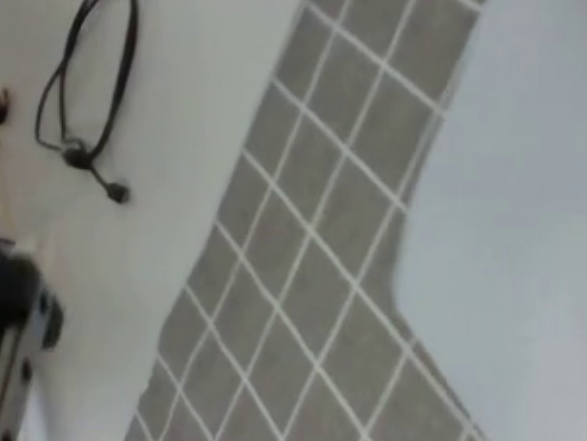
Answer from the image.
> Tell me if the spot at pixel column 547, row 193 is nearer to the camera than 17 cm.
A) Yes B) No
B
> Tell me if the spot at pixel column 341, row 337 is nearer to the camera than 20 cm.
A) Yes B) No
B
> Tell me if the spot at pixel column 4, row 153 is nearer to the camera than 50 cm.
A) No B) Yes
A
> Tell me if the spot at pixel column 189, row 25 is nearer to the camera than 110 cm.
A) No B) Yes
B
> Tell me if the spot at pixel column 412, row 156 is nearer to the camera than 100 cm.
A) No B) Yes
B
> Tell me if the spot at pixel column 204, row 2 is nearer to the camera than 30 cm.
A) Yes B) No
B
